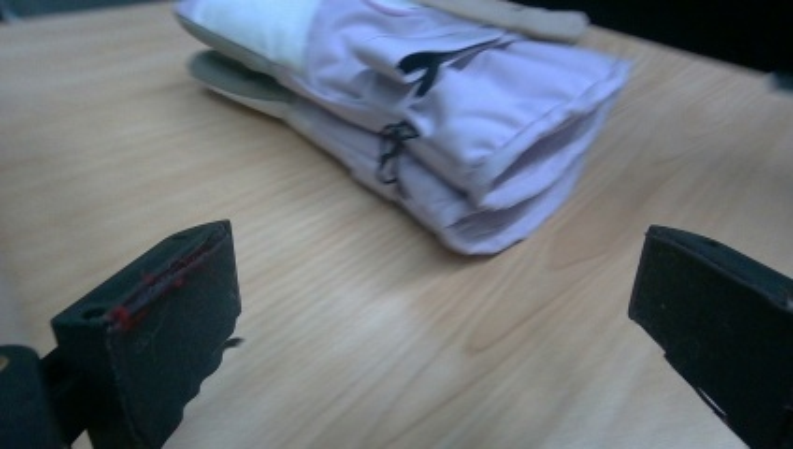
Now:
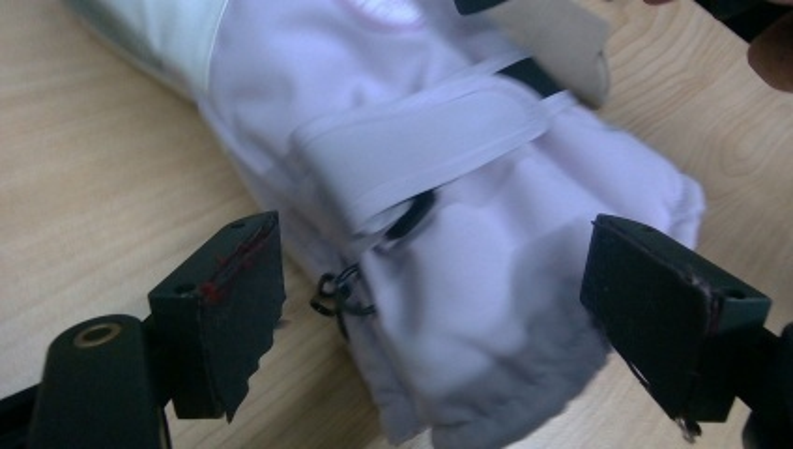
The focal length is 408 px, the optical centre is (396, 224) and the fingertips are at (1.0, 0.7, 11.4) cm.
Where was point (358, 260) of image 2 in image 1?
[404, 116]
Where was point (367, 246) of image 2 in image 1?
[406, 105]
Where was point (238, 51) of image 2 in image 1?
[319, 42]
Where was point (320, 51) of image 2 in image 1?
[364, 26]
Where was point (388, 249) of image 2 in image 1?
[421, 99]
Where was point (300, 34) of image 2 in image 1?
[351, 26]
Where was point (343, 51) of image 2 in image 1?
[376, 25]
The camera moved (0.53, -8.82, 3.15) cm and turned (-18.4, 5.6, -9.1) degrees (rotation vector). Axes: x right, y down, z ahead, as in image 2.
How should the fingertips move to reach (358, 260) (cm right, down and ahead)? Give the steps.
Match in image 1: (404, 116)
Lens distortion: small
Corrected for the turn = (404, 116) rotated by (18.4, -5.6, 9.1) degrees = (393, -43)
Shift in y = -43 - 260 = -303 px
Pixels from centre = -43 - 224 = -267 px
Depth = (focal length * move down - pixels from centre * move ahead) / shift = (408 * (-8.82) - (-267) * 3.15) / (-303) = (-3598.56 - (-841.05)) / (-303) = -2757.51 / (-303) = 9.1 cm
Right of the camera = (x - centre x) * depth / focal length = (358 - 396) * 9.1 / 408 = -0.8 cm
Down from the camera = (y - centre y) * depth / focal length = (260 - 224) * 9.1 / 408 = 0.8 cm
Offset = (right, down, depth) - fingertips = (-0.8, 0.8, 9.1) - (1.0, 0.7, 11.4) = (-1.8, 0.1, -2.3) cm
Between the fingers? yes
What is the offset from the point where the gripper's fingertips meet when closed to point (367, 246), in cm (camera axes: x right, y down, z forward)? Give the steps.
Match in image 1: (406, 105)
Lens distortion: small
Corrected for the turn = (406, 105) rotated by (18.4, -5.6, 9.1) degrees = (398, -57)
Shift in y = -57 - 246 = -303 px
Pixels from centre = -57 - 224 = -281 px
Depth = (focal length * move down - pixels from centre * move ahead) / shift = (408 * (-8.82) - (-281) * 3.15) / (-303) = (-3598.56 - (-885.15)) / (-303) = -2713.41 / (-303) = 9.0 cm
Right of the camera = (x - centre x) * depth / focal length = (367 - 396) * 9.0 / 408 = -0.6 cm
Down from the camera = (y - centre y) * depth / focal length = (246 - 224) * 9.0 / 408 = 0.5 cm
Offset = (right, down, depth) - fingertips = (-0.6, 0.5, 9.0) - (1.0, 0.7, 11.4) = (-1.6, -0.2, -2.4) cm
Between the fingers? yes
